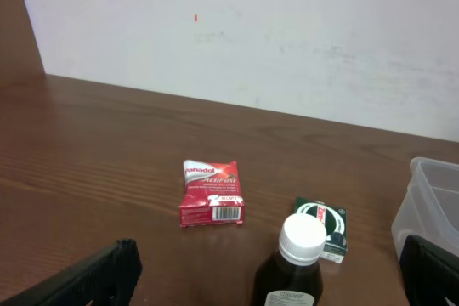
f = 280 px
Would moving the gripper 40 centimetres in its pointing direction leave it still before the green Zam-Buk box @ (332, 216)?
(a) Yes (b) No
(b) No
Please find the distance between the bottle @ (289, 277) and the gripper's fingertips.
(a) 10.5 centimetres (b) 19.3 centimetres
(a) 10.5 centimetres
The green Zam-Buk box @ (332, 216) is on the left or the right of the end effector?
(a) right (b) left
(a) right
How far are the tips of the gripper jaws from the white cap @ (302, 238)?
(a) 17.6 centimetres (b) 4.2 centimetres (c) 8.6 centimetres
(c) 8.6 centimetres
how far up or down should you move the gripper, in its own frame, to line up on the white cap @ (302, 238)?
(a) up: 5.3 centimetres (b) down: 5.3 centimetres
(b) down: 5.3 centimetres
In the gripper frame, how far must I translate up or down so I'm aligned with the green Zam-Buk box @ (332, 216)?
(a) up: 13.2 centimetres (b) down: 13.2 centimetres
(b) down: 13.2 centimetres
